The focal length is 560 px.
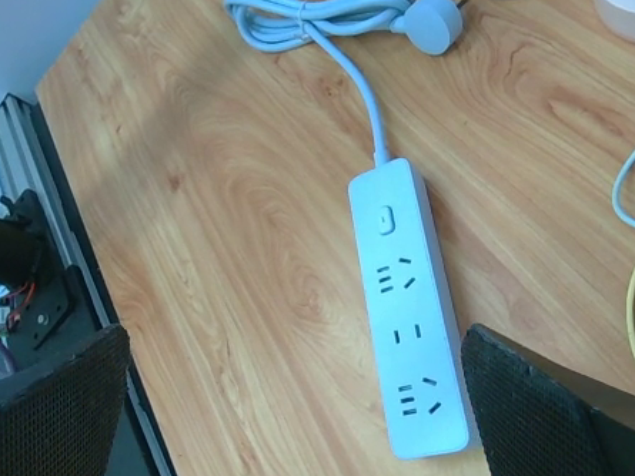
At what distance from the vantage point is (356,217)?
34.6 centimetres

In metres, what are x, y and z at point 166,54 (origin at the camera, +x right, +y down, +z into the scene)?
(-0.156, -0.188, 0.574)

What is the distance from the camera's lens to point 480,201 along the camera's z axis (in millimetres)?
334

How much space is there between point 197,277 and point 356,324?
156 millimetres

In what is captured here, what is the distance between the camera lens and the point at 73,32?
0.752 metres

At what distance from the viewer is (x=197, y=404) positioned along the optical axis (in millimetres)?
405

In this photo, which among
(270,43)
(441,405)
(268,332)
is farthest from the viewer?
(270,43)

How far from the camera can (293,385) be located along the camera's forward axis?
36.5 centimetres

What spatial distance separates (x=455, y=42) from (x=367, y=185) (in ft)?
0.396

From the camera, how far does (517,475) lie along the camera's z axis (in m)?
0.115

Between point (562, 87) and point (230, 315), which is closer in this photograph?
point (562, 87)

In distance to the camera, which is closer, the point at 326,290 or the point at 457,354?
the point at 457,354

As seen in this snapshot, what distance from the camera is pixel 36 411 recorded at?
95 millimetres

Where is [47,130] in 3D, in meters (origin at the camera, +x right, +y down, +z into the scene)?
(-0.342, -0.136, 0.696)

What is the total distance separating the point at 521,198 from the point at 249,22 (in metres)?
0.284

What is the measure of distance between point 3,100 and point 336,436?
696 millimetres

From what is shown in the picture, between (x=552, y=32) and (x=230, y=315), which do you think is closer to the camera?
(x=552, y=32)

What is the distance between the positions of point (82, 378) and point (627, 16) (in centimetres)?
31.4

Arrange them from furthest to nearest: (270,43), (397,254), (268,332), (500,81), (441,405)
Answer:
(270,43)
(268,332)
(500,81)
(397,254)
(441,405)

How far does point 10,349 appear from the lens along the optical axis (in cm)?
55.8

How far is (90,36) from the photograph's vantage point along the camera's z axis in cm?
68.2

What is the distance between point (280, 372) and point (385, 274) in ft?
0.360

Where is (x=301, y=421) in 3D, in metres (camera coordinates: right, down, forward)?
(-0.010, 0.119, 0.353)
